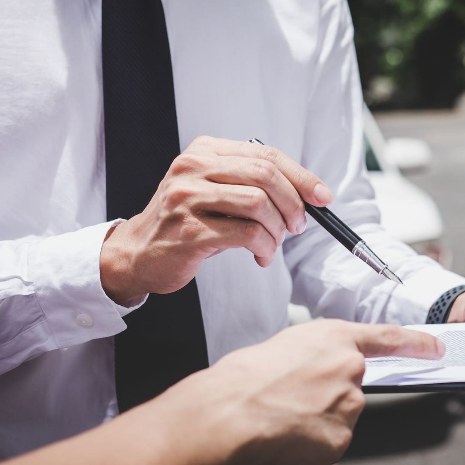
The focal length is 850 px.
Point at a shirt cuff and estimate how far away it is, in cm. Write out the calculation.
Position in the image: (76, 287)
Opposite edges: (63, 234), (89, 340)
Span in pixels = sqrt((89 - 63)**2 + (340 - 234)**2) = 109 px
True span ~ 6.6 cm
Depth = focal length * true span / span in pixels = 850 * 6.6 / 109 = 51.5 cm
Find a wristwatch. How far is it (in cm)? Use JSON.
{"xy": [446, 305], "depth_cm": 61.6}
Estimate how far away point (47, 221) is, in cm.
54.7
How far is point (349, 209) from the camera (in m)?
0.647
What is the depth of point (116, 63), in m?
0.553
